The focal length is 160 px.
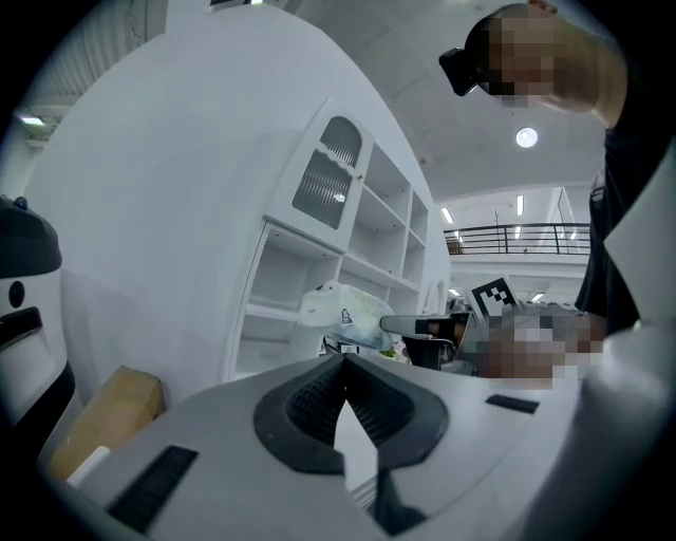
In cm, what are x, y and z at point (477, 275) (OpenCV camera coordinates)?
(384.5, 9.3, 362.3)

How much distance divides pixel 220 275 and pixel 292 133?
573mm

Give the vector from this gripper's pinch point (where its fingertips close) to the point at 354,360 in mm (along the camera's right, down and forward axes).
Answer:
(1, 4, -15)

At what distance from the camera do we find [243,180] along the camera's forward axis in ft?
1.420

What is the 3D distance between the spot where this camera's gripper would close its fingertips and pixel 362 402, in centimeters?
4.0

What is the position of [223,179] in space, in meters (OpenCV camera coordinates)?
(-0.371, -0.297, 0.400)

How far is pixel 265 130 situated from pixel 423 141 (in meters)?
5.207

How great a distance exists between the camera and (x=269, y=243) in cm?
59.0

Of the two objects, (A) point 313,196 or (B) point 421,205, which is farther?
(B) point 421,205

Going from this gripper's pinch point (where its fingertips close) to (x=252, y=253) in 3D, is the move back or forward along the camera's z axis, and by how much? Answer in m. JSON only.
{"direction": "forward", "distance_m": 0.275}

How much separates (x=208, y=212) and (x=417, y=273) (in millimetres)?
1135

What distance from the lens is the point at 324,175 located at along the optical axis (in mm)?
500

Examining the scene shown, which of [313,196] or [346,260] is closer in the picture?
[313,196]

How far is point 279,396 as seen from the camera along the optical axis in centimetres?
5.4

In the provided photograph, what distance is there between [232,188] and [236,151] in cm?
14.9

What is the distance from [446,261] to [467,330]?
8.013 ft

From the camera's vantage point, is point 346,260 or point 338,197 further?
point 346,260

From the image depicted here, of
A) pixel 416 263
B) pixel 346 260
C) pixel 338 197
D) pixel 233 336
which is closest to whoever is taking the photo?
pixel 233 336

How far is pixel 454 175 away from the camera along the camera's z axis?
396.5cm

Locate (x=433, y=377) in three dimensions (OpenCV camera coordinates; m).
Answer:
(0.048, 0.054, 0.065)

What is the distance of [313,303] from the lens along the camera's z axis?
0.245 m

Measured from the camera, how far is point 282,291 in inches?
26.11

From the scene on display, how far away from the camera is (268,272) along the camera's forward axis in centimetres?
62.5

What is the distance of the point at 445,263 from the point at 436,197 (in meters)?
4.199

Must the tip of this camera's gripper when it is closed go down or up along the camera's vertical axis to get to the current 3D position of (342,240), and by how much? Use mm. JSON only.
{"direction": "up", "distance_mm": 164}

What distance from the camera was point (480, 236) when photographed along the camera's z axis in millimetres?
4156

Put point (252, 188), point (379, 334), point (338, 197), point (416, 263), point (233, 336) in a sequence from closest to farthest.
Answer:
point (379, 334), point (233, 336), point (252, 188), point (338, 197), point (416, 263)
